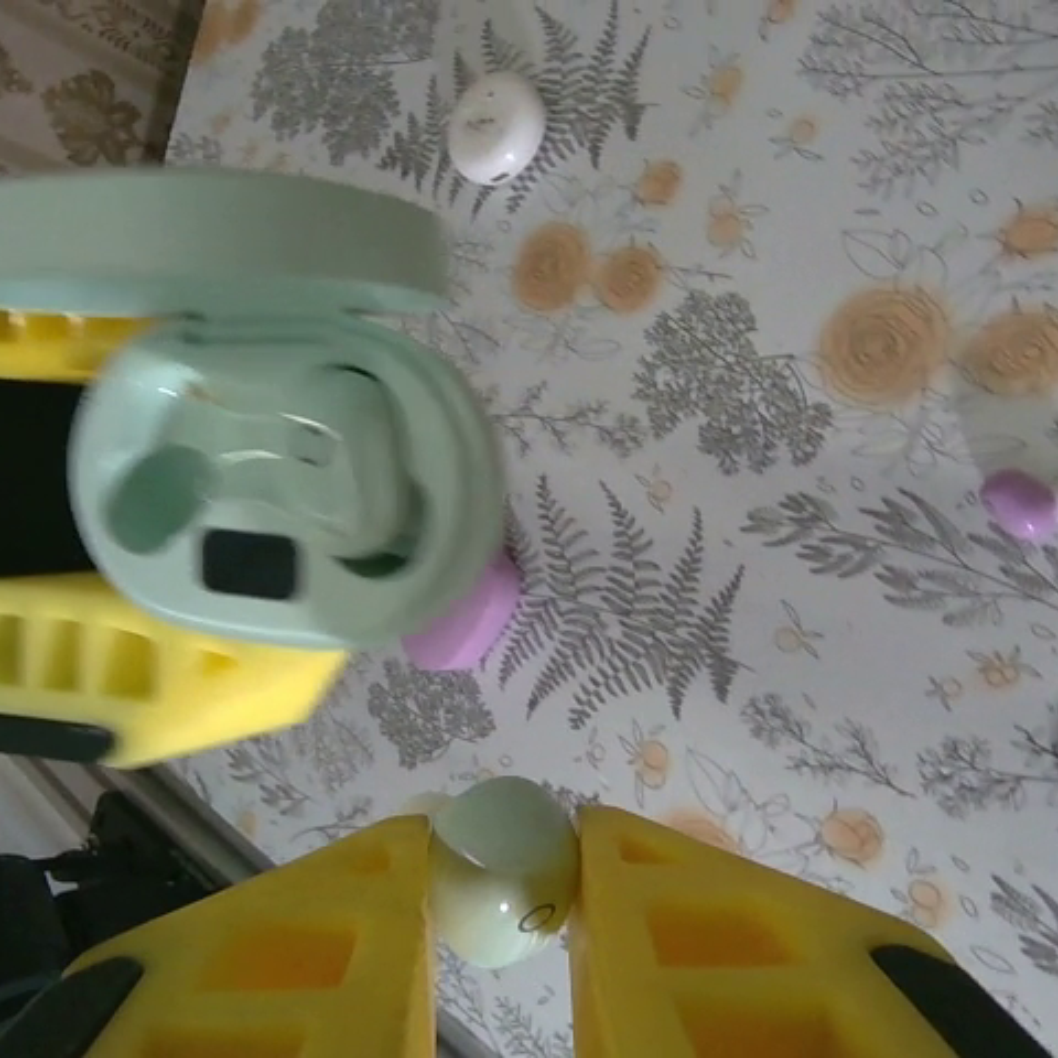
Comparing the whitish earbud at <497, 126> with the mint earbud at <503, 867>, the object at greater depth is the whitish earbud.
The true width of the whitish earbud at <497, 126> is 48 mm.
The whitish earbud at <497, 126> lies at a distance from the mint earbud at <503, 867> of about 362 mm.
